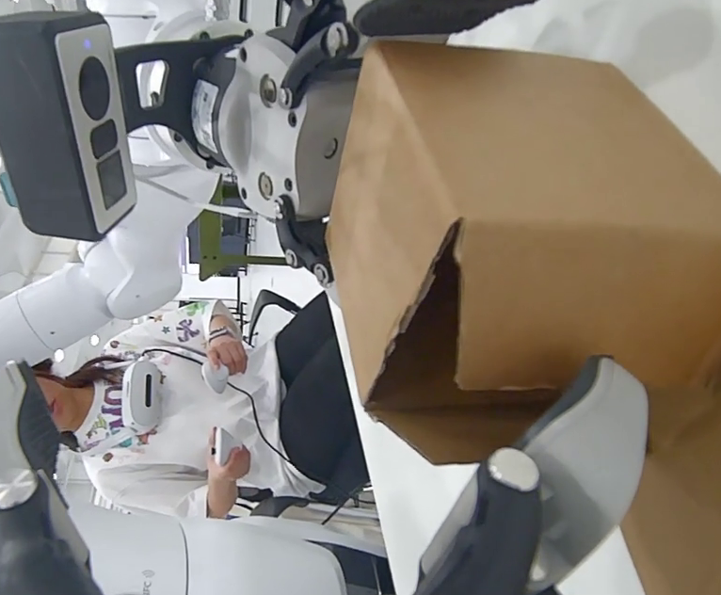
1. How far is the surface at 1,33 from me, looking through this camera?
10.6 cm
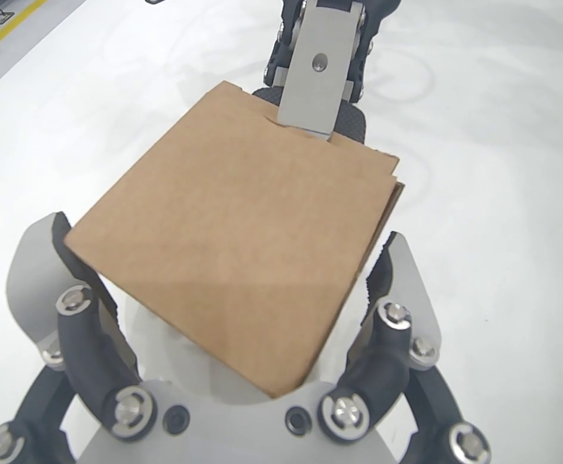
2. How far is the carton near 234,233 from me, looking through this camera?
8.8 cm
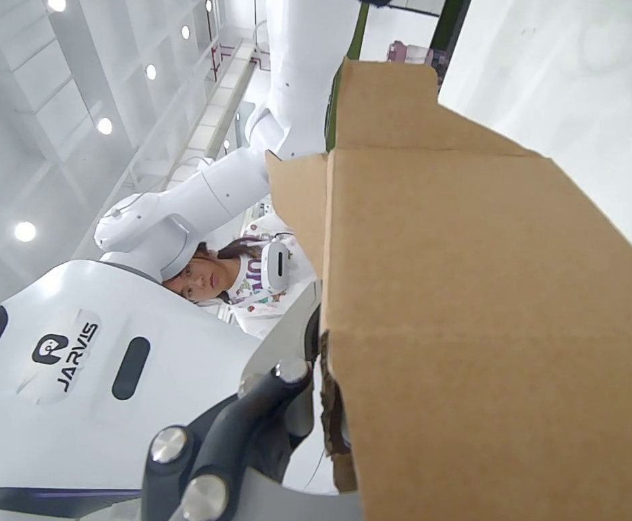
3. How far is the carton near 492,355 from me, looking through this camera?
5.3 cm
